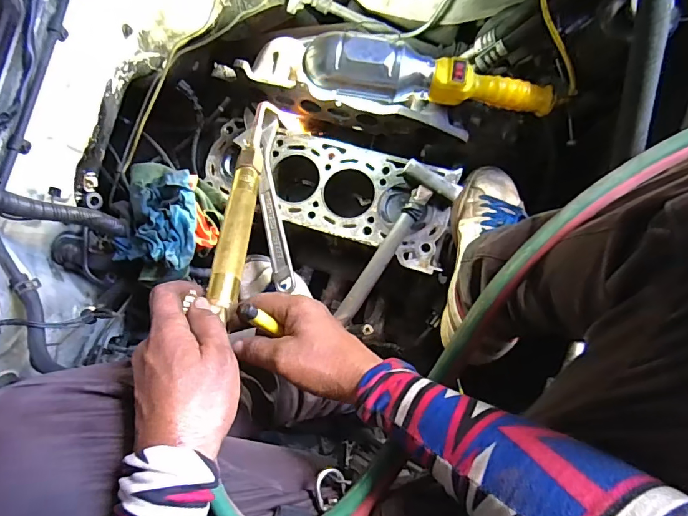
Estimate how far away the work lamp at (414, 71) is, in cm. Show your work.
Edge pixels: (304, 55), (556, 104)
Actual size parallel to the image plane: about 31.9 cm
Apparent size = sqrt((556 - 304)^2 + (104 - 55)^2) = 257 px
Focal length: about 430 px
Depth = focal length * actual size / apparent size = 430 * 31.9 / 257 = 53.4 cm
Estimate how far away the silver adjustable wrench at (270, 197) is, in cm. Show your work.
Edge pixels: (264, 103), (283, 291)
Actual size parallel to the image plane: about 27.9 cm
Apparent size = sqrt((283 - 264)^2 + (291 - 103)^2) = 189 px
Depth = focal length * actual size / apparent size = 430 * 27.9 / 189 = 63.5 cm
